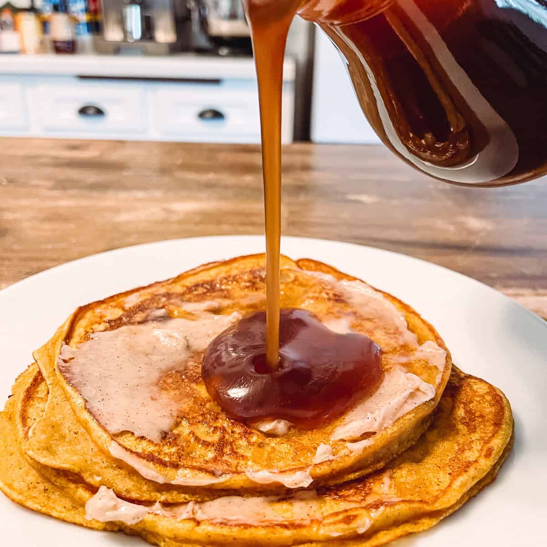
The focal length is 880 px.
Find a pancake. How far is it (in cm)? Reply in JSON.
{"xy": [198, 419], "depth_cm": 28.0}
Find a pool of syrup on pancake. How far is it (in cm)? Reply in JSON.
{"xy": [298, 370], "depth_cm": 27.8}
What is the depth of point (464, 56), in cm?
26.4
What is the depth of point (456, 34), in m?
0.261
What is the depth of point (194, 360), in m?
0.301
